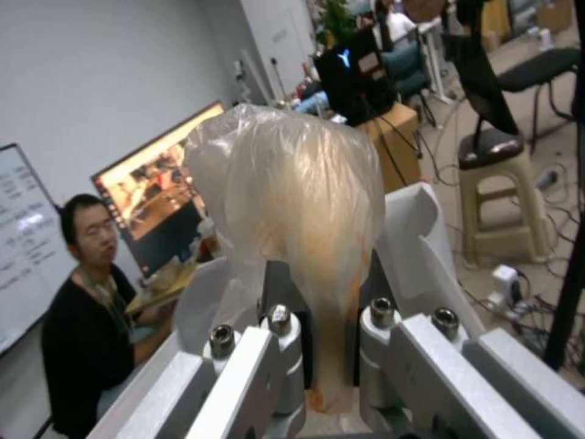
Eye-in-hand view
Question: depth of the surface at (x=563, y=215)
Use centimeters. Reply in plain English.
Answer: Relative to the camera, the surface at (x=563, y=215) sits at a depth of 154.4 centimeters.

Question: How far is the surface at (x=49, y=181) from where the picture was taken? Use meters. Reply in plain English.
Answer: From the viewpoint of this photo, the surface at (x=49, y=181) is 2.300 meters away.

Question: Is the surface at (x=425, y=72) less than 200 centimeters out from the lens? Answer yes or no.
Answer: no

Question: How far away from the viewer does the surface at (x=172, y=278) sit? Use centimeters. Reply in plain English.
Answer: Measured from the camera, the surface at (x=172, y=278) is 130.4 centimeters away.

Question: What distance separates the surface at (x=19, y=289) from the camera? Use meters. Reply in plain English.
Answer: In camera coordinates, the surface at (x=19, y=289) has a depth of 1.953 meters.

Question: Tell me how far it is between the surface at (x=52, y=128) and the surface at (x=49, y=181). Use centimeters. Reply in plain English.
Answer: The straight-line distance between the surface at (x=52, y=128) and the surface at (x=49, y=181) is 35.6 centimeters.

